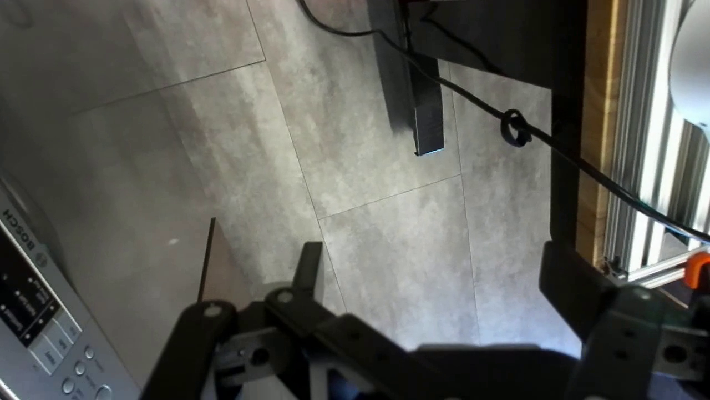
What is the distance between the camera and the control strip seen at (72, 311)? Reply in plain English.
The control strip seen at (72, 311) has a depth from the camera of 330 millimeters.
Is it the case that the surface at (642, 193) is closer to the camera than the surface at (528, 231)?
Yes.
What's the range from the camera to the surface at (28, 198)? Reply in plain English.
The surface at (28, 198) sits 325 millimeters from the camera.
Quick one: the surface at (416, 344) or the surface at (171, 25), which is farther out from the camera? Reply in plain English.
Comparing the surface at (171, 25) with the surface at (416, 344), the object at greater depth is the surface at (416, 344).
